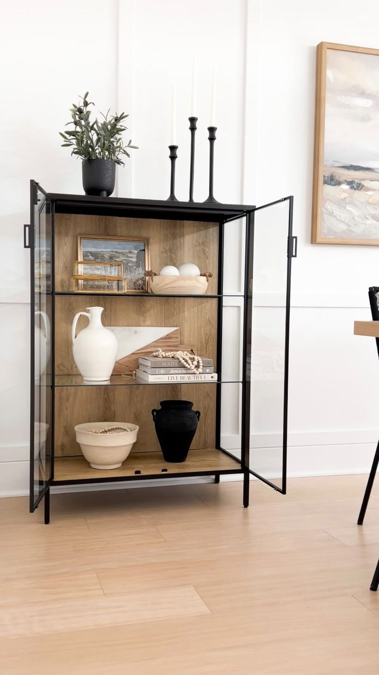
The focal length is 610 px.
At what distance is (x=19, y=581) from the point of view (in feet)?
6.32

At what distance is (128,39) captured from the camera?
9.14 feet

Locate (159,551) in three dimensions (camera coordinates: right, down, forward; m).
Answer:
(-0.11, 0.77, 2.18)

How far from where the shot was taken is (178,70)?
2889 millimetres

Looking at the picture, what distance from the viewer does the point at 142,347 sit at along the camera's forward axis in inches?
114

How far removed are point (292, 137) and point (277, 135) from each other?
0.28 feet

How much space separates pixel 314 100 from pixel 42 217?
162 cm

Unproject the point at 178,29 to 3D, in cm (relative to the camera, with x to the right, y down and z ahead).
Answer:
(-5, -146, 288)

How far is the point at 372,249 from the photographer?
325cm

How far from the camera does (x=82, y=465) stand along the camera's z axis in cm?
266

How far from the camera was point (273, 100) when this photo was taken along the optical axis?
3.05m

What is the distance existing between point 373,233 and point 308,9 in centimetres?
117

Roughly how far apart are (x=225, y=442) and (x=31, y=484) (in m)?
1.11

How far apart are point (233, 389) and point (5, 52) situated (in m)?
1.86

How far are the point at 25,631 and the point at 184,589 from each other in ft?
1.62

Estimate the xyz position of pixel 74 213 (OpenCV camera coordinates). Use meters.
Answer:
(-0.52, -0.56, 2.74)

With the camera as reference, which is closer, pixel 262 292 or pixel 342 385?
pixel 262 292

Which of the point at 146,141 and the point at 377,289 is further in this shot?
the point at 146,141

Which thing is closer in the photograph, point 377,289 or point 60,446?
point 377,289

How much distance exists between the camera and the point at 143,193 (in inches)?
113

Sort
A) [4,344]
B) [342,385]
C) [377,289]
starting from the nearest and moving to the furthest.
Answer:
[377,289] → [4,344] → [342,385]

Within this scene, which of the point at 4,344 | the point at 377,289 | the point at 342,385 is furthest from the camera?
the point at 342,385

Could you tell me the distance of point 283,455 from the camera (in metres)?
2.52
